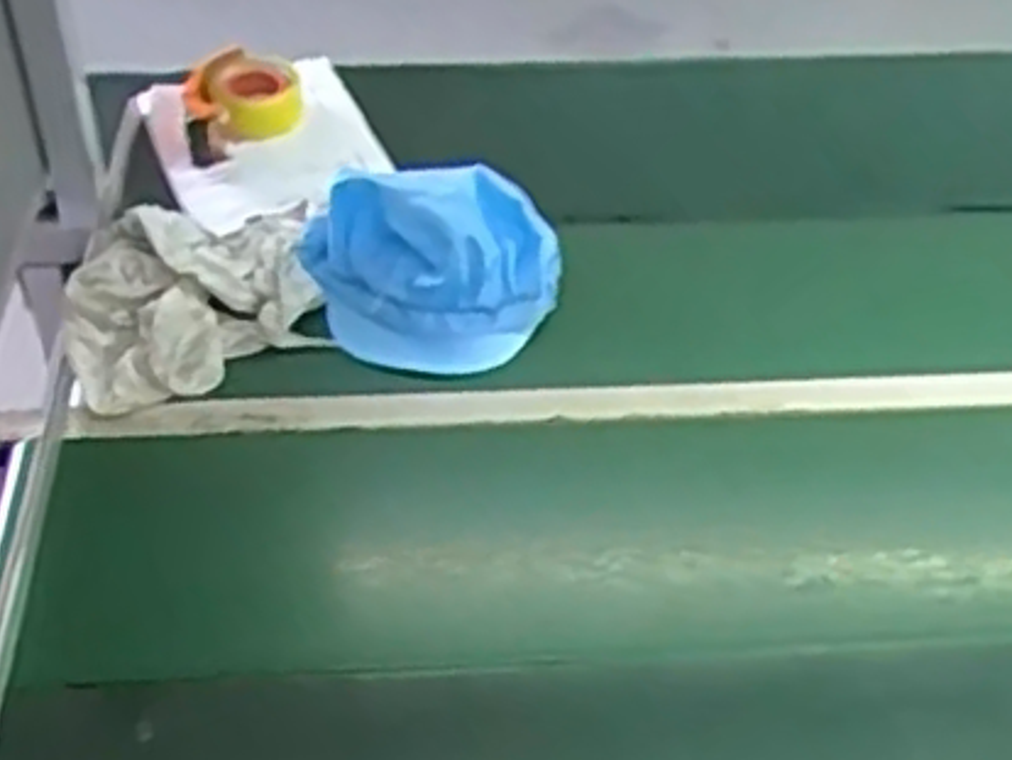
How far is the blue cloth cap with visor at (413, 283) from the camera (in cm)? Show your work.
Endpoints: (296, 254), (561, 254)
True span ~ 23.7 cm
Apparent span = 561 - 296 = 265 px
Focal length ~ 1380 px
Depth = focal length * true span / apparent span = 1380 * 23.7 / 265 = 123.4 cm
